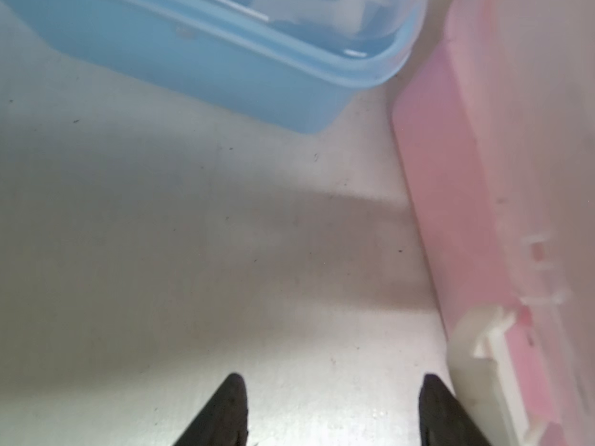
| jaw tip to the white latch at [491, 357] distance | 5 centimeters. |
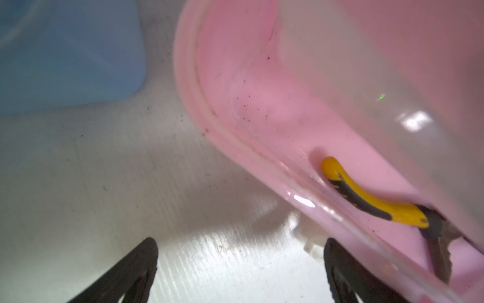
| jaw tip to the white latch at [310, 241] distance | 6 centimeters. |
